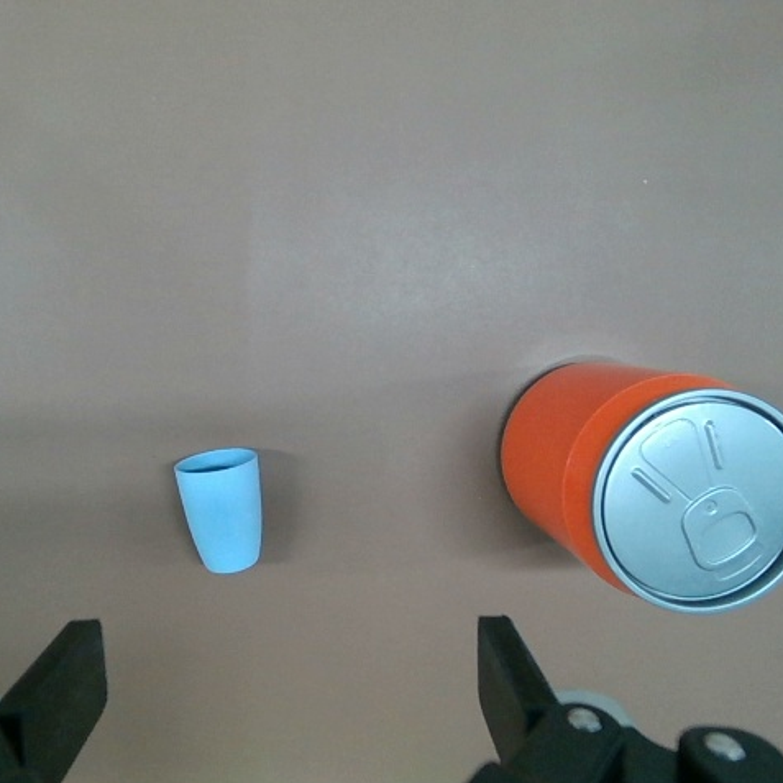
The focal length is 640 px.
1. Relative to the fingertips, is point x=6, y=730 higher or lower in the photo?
Lower
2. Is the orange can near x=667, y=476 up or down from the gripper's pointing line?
Down
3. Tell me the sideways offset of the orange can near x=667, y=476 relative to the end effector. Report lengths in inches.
10.2 in right
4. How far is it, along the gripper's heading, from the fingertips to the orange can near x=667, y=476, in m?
0.295 m
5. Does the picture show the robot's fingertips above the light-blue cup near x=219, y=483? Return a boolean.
False
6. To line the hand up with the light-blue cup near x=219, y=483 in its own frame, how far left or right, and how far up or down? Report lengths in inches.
3.6 in left, 2.7 in down
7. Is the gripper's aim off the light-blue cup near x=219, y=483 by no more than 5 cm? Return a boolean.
False
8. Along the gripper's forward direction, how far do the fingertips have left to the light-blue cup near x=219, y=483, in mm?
418 mm
